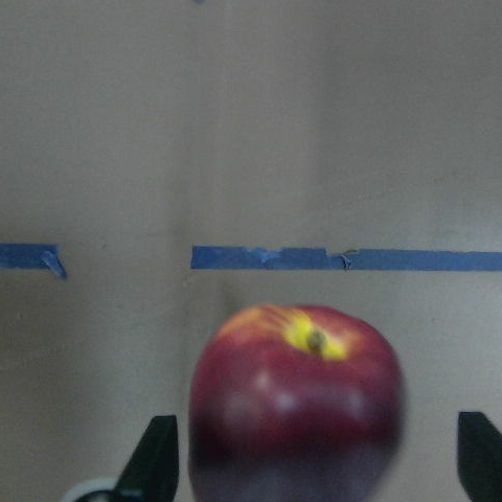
The along-axis distance from the fingertips to the red apple at pixel (298,394) works out to 0.03 meters.
